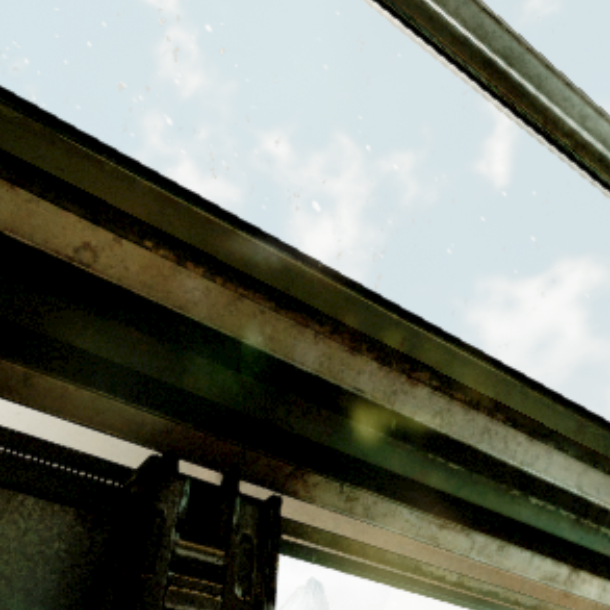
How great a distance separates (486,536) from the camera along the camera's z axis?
1823 millimetres

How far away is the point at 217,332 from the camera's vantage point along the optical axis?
4.84 ft

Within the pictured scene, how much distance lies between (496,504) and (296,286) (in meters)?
0.88

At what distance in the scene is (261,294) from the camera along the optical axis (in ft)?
4.93

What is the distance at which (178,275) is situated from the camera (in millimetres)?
1433

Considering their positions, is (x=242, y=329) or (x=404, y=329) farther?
(x=404, y=329)

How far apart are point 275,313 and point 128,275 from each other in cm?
33

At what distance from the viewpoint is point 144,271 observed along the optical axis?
141 centimetres

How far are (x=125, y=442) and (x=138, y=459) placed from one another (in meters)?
0.05

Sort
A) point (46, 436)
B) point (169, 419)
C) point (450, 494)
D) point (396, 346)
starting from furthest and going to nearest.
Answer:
point (450, 494)
point (396, 346)
point (169, 419)
point (46, 436)

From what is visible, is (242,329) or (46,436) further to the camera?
(242,329)

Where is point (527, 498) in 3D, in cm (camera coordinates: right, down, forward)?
(65, 57, 187)

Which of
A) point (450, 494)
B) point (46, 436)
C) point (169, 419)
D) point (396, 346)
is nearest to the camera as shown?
point (46, 436)

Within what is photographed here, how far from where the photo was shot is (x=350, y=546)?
166 cm

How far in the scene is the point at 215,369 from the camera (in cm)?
148

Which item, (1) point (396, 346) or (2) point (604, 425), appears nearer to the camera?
(1) point (396, 346)

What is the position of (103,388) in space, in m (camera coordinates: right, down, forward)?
(-0.41, 0.18, 1.40)

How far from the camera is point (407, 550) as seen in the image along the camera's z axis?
1.73 metres

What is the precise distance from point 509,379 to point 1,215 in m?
1.28

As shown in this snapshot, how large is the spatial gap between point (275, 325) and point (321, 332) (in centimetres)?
12

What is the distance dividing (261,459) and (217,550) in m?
0.27

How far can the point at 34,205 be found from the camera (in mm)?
1322

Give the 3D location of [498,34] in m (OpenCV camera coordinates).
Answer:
(0.47, -0.64, 1.61)
